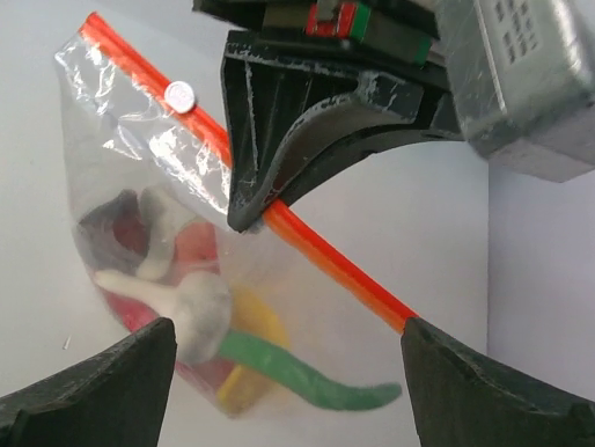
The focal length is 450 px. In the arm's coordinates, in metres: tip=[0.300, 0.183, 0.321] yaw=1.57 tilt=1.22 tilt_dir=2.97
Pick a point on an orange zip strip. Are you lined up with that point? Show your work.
Orange zip strip: pixel (280, 219)
Spot straight below the gripper: (143, 382)
Error right in the picture ≈ 0.014 m
Error up in the picture ≈ 0.055 m
Picture right, in the arm's axes = (cos(yaw), sin(yaw)) = (cos(1.57), sin(1.57)) = (0.001, 1.000)
Picture up, in the arm's axes = (-sin(yaw), cos(yaw)) = (-1.000, 0.001)
Move = error right × picture right + error up × picture up = 0.014 × (0.001, 1.000) + 0.055 × (-1.000, 0.001) = (-0.055, 0.014) m
New position = tip + move = (0.300, 0.183) + (-0.055, 0.014) = (0.245, 0.197) m
Distance to move = √((-0.055)² + 0.014²) = 0.057 m
Lined up (within 0.02 m)? 0.057 ≥ 0.02, so no
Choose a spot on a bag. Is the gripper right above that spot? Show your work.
Bag: pixel (264, 309)
Spot straight below the gripper: (143, 382)
Error right in the picture ≈ 0.120 m
Error up in the picture ≈ 0.080 m
Picture right, in the arm's axes = (cos(yaw), sin(yaw)) = (cos(1.57), sin(1.57)) = (0.001, 1.000)
Picture up, in the arm's axes = (-sin(yaw), cos(yaw)) = (-1.000, 0.001)
Move = error right × picture right + error up × picture up = 0.120 × (0.001, 1.000) + 0.080 × (-1.000, 0.001) = (-0.080, 0.120) m
New position = tip + move = (0.300, 0.183) + (-0.080, 0.120) = (0.220, 0.303) m
Distance to move = √((-0.080)² + 0.120²) = 0.144 m
Lined up (within 0.02 m)? 0.144 ≥ 0.02, so no
